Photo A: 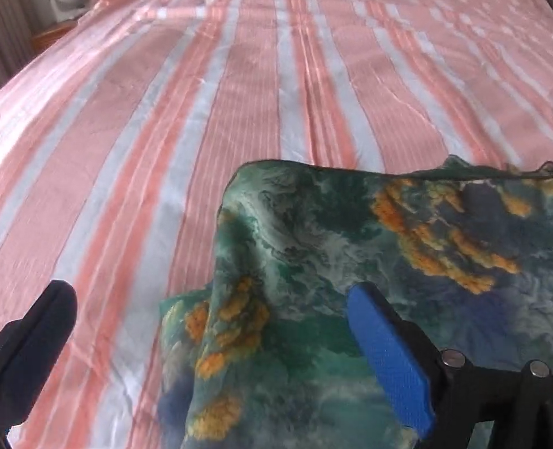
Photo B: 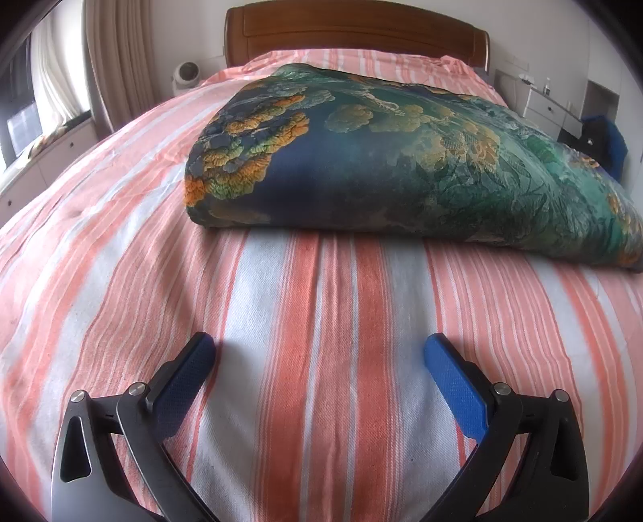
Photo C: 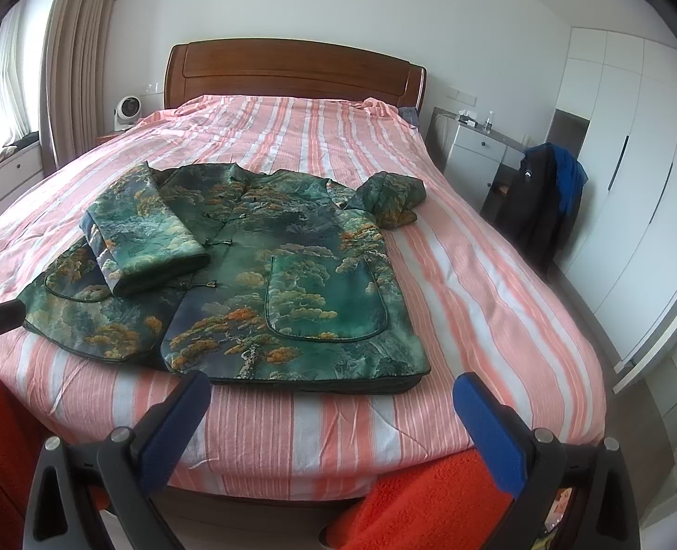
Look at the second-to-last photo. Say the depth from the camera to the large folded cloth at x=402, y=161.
Its depth is about 99 mm.

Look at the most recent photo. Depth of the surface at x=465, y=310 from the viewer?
Maybe 427 mm.

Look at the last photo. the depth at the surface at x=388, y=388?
Maybe 277 mm.

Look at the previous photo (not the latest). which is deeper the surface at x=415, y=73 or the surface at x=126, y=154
Looks like the surface at x=415, y=73.

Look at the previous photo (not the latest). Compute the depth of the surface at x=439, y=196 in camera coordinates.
It's 104 mm away.

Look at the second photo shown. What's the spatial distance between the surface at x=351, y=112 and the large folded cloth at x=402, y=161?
Roughly 37 mm in a straight line.

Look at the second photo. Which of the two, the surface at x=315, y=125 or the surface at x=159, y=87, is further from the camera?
The surface at x=159, y=87 is deeper.

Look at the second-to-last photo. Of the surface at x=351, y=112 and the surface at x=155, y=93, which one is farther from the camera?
The surface at x=155, y=93, by depth.

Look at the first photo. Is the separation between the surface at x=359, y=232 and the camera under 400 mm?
yes

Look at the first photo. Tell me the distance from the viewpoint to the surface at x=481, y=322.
153 mm, roughly.

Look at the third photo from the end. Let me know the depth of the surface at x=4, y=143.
It's about 378 mm away.

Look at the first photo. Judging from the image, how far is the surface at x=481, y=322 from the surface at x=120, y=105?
455 mm

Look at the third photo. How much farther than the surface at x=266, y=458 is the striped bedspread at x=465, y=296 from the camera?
by 234 mm

